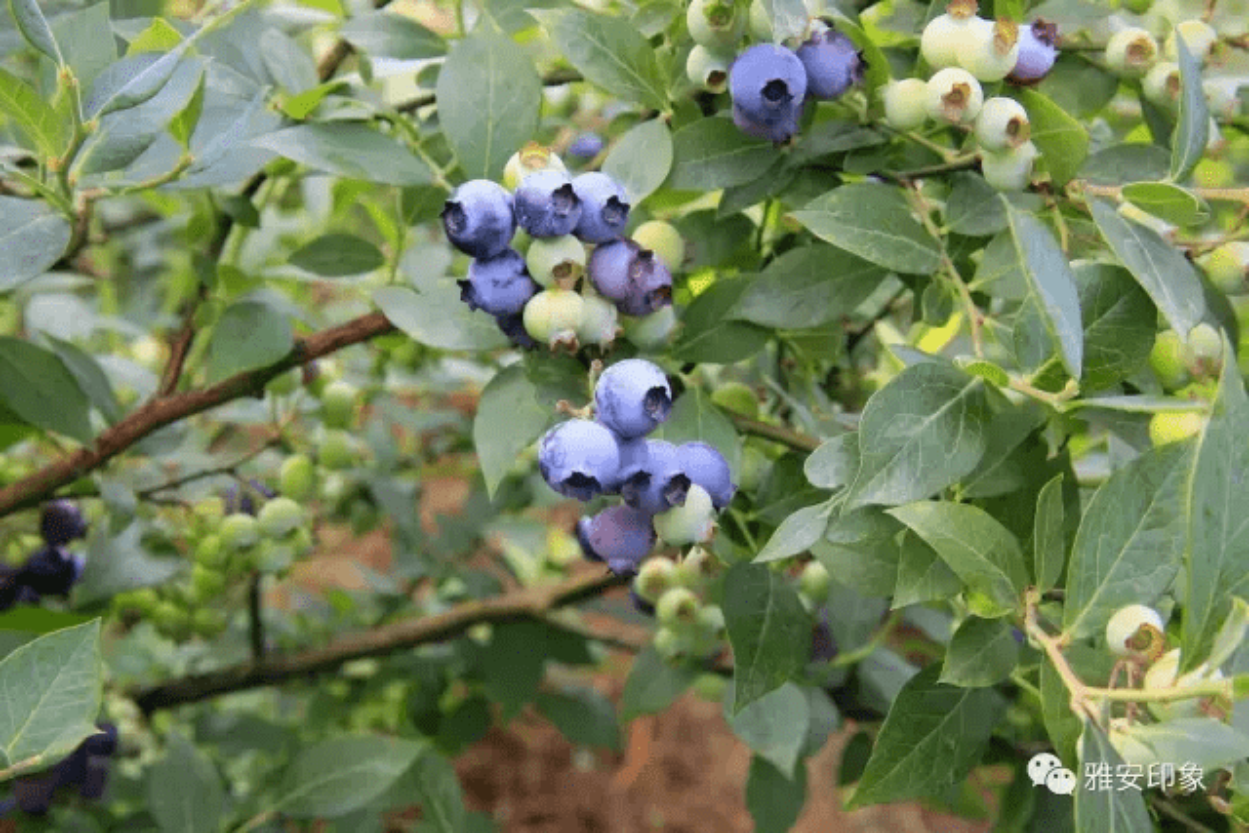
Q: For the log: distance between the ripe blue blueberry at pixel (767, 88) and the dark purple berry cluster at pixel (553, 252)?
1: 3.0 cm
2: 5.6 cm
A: 2: 5.6 cm
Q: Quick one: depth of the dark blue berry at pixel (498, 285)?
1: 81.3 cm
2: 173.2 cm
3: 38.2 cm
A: 3: 38.2 cm
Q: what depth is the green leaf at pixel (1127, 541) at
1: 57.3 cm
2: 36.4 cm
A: 2: 36.4 cm
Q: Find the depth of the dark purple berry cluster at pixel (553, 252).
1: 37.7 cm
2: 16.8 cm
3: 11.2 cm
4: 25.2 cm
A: 1: 37.7 cm
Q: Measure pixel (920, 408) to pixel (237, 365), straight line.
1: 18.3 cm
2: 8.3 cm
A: 1: 18.3 cm
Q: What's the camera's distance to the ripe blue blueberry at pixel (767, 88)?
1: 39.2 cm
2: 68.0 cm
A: 1: 39.2 cm
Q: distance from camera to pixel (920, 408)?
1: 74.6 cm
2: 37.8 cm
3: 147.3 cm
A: 2: 37.8 cm
